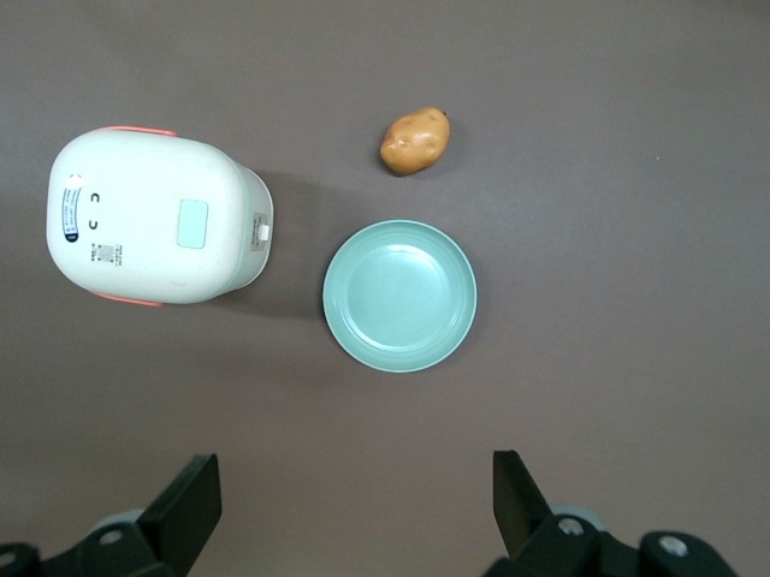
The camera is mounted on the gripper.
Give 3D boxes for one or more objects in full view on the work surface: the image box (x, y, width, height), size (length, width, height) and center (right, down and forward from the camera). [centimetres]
1. white rice cooker: [47, 126, 226, 179], [18.2, 16.4, 18.6], [-22.5, -7.6, 52.7] cm
2. turquoise plate: [324, 220, 152, 153], [19.3, 19.2, 1.8], [2.0, 1.2, 61.4] cm

